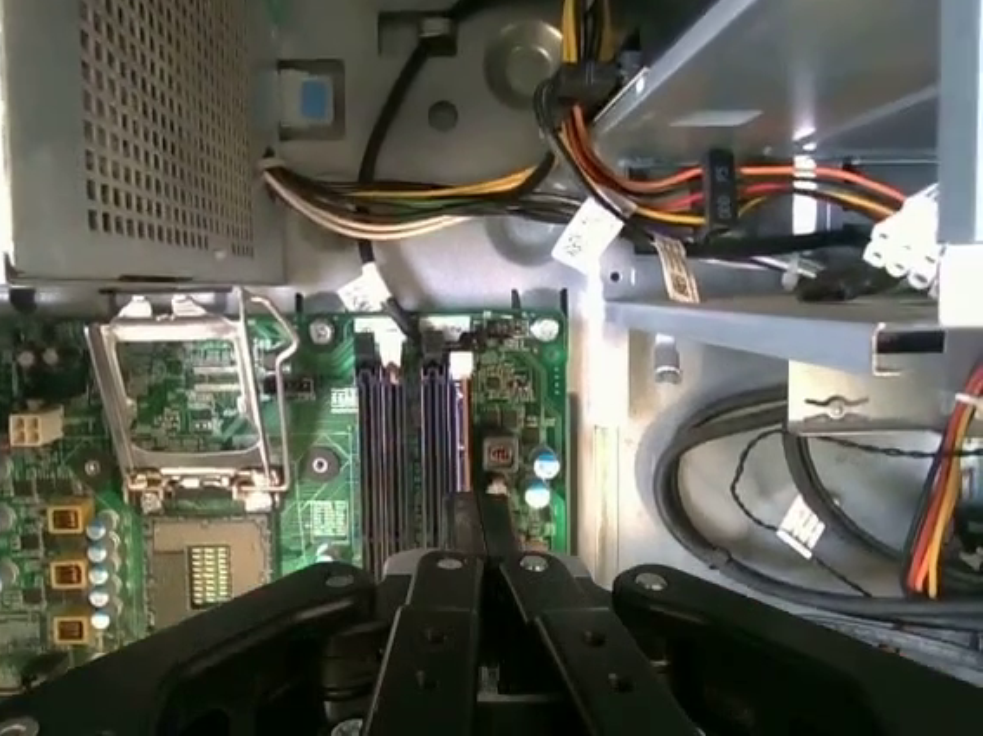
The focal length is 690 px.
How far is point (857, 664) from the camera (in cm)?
8.5
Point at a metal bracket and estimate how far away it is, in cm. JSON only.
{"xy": [153, 471], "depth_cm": 21.8}
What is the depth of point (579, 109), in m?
0.172
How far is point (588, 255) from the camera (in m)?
0.197
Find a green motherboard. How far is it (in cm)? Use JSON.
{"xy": [25, 561], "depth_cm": 22.5}
